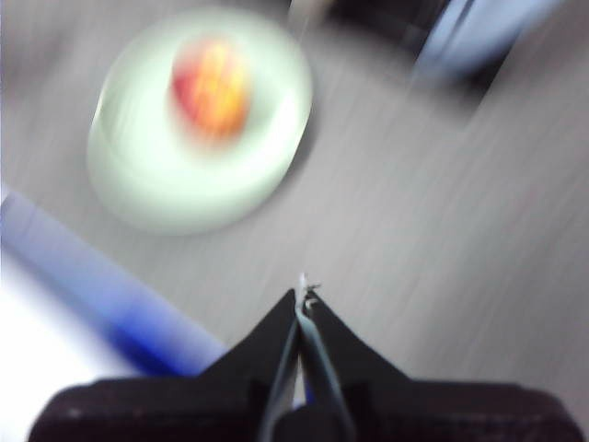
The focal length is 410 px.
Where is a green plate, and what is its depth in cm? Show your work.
Location: (168, 184)
Opposite edges: (103, 86), (292, 155)
Apparent size = √((292 − 103)² + (155 − 86)²) = 201 px
Real size ≈ 19.8 cm
Depth = focal length × real size / apparent size = 410 × 19.8 / 201 = 40.4 cm
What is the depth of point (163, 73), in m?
0.43
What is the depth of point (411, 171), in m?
0.40
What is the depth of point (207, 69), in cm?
35.0
